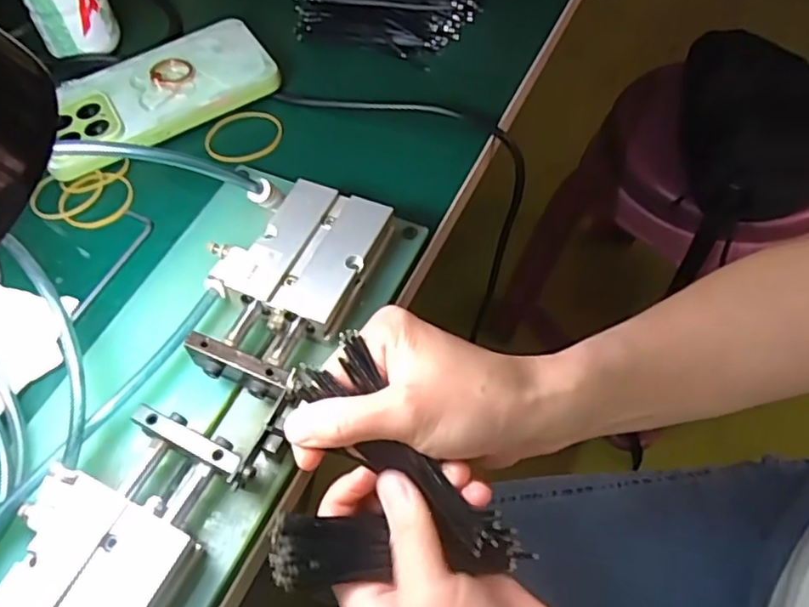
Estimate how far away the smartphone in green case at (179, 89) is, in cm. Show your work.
Opposite edges: (49, 164), (280, 71)
Actual size ≈ 15.9 cm
Apparent size = √((280 - 49)² + (164 - 71)²) = 249 px
Focal length ≈ 630 px
Depth = focal length × actual size / apparent size = 630 × 15.9 / 249 = 40.2 cm
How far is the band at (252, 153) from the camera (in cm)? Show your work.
Opposite edges: (204, 143), (283, 133)
Actual size ≈ 5.0 cm
Apparent size = √((283 - 204)² + (143 - 133)²) = 80 px
Depth = focal length × actual size / apparent size = 630 × 5.0 / 80 = 39.4 cm
